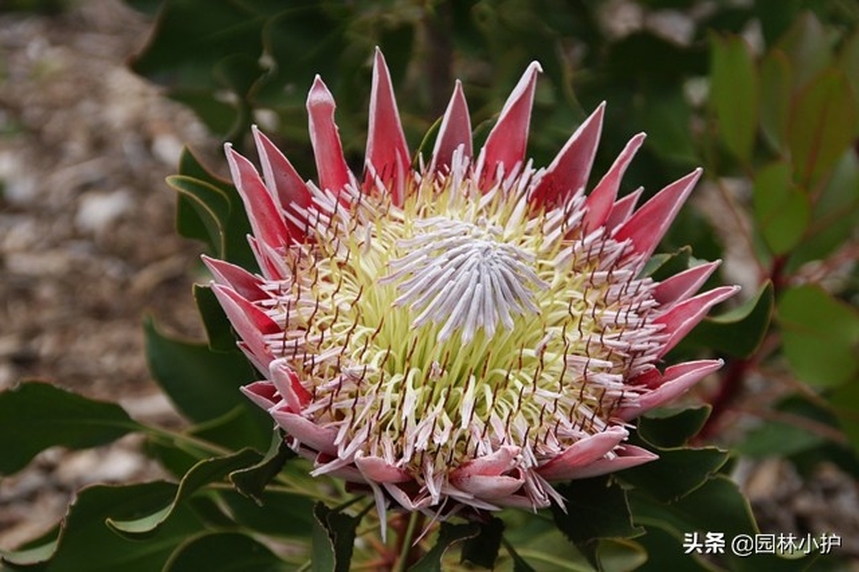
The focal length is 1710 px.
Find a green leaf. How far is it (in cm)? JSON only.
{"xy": [185, 492], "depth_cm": 61.8}
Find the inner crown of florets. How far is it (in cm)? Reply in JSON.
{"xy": [461, 322], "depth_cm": 61.1}
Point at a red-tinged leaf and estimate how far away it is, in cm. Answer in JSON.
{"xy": [734, 94], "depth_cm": 85.6}
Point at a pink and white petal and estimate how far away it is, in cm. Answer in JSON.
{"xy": [385, 136], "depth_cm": 65.0}
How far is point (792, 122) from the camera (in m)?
0.848
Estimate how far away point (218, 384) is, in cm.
79.6
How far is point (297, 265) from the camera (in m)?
0.627
